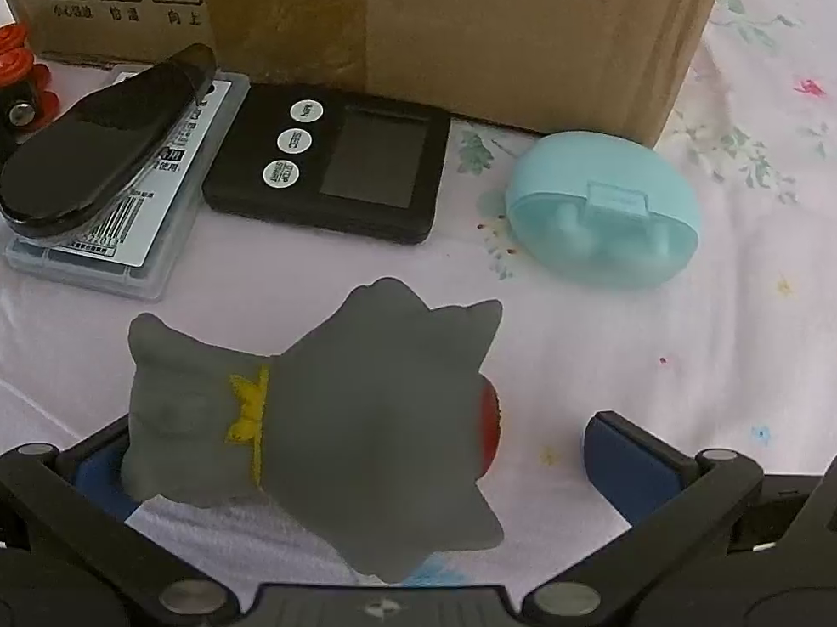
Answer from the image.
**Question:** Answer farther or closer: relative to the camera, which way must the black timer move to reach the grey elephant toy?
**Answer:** Closer

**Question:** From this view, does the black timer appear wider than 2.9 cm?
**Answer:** Yep

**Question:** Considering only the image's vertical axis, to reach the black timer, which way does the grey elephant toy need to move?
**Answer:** Up

